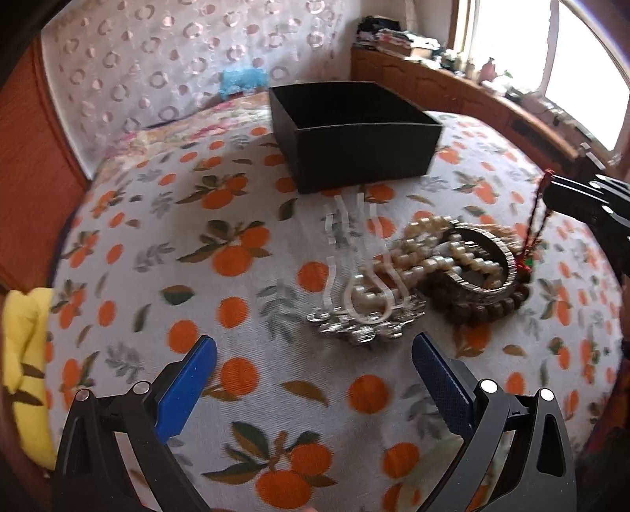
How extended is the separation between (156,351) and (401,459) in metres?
0.150

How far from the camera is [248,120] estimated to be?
914 millimetres

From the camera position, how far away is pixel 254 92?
1.401m

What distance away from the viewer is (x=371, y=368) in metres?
0.116

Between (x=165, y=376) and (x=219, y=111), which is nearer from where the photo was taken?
(x=165, y=376)

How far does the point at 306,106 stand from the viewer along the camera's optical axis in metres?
0.224

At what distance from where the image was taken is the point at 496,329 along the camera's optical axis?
0.405ft

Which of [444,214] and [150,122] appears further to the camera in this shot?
[150,122]

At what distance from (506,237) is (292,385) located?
198 millimetres

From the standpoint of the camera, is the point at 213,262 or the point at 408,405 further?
the point at 213,262

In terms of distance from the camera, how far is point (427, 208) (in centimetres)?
18.0

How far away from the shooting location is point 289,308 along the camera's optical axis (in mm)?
135

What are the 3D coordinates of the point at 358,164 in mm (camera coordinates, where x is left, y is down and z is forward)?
(-34, -80, 173)

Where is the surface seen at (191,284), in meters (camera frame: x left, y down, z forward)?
(0.080, 0.011, 0.142)

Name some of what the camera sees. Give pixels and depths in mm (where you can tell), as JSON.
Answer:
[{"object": "yellow cloth", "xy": [23, 355]}, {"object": "black open box", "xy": [354, 130], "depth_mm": 145}, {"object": "metal bangle", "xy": [484, 260]}, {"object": "cord", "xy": [536, 220]}]

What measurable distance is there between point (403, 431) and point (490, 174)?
0.287 m

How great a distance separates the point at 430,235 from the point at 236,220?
13.6cm

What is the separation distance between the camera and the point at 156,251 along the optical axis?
0.157 metres
